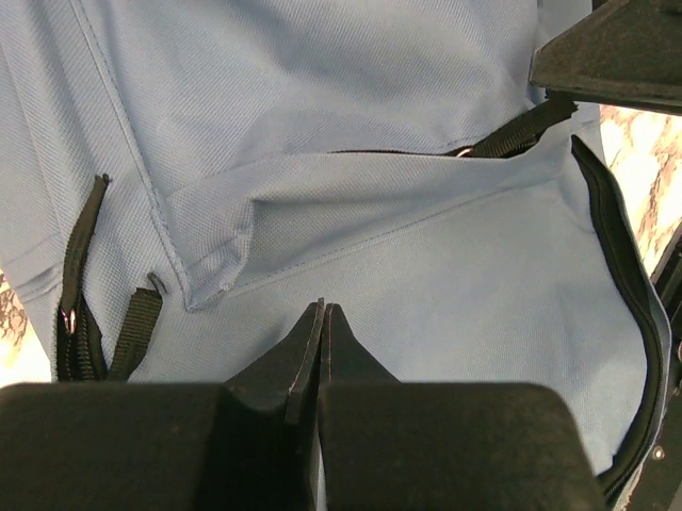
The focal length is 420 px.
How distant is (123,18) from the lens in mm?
148

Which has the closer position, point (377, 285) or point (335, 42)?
point (335, 42)

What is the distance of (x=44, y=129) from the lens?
138mm

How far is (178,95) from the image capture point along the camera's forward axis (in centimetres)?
15.2

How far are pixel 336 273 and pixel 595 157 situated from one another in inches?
7.39

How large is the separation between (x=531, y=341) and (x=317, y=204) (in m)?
0.16

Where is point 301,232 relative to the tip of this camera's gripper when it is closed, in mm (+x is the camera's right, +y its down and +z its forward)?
(-10, -30, 12)

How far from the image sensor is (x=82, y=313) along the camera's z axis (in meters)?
0.14

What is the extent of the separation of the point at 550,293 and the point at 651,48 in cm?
15.9

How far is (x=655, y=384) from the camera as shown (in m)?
0.24

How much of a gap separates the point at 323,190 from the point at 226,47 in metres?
0.07

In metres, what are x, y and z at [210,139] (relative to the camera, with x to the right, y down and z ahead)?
(-0.049, -0.044, 0.152)

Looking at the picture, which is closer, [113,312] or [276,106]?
[113,312]

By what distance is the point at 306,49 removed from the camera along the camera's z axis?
16.1cm

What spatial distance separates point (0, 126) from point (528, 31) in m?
0.21

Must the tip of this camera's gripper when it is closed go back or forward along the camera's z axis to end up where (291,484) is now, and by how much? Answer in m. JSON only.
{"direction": "back", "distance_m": 0.086}

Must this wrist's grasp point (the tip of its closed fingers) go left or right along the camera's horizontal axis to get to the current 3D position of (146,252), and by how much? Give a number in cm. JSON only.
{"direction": "left", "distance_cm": 6.2}

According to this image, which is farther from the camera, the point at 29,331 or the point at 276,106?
the point at 29,331

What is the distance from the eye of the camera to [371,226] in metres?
0.19

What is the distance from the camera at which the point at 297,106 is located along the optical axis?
0.17 meters

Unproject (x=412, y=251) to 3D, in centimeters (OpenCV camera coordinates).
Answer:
(3.4, -0.4, 21.1)

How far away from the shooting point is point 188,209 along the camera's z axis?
145 millimetres

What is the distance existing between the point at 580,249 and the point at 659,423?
107 mm

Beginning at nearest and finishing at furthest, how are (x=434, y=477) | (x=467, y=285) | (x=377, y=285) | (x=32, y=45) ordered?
(x=434, y=477) < (x=32, y=45) < (x=377, y=285) < (x=467, y=285)

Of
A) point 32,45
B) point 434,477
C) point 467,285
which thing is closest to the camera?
point 434,477

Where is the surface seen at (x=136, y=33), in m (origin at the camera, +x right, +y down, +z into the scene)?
(-0.075, -0.082, 0.149)

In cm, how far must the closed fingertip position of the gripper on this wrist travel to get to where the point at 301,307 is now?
3.4
